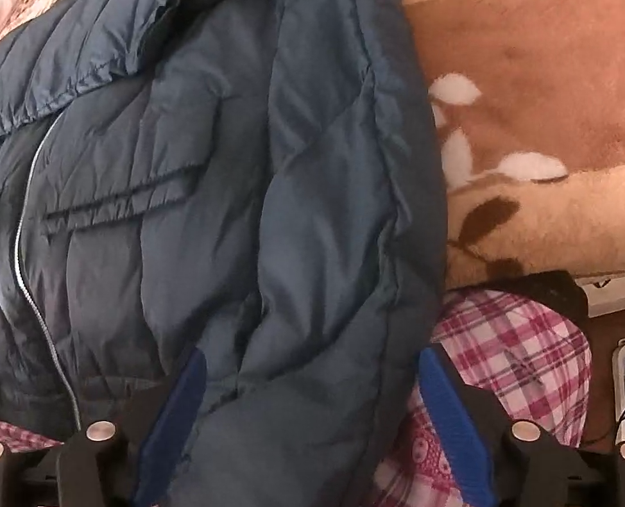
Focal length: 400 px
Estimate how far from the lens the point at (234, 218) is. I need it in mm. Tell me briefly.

Depth: 183 mm.

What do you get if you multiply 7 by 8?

Seven times eight is 56.

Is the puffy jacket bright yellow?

No, the puffy jacket is dark blue.

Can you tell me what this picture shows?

A dark blue quilted jacket with a zipper lies on pink plaid fabric beside a brown and tan blanket with a leaf pattern, with the gripper's two blue-padded fingers reaching in from the bottom.

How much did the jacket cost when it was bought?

I can't tell the jacket's price from a photo.

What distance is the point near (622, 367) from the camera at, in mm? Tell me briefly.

Roughly 482 mm from the viewpoint.

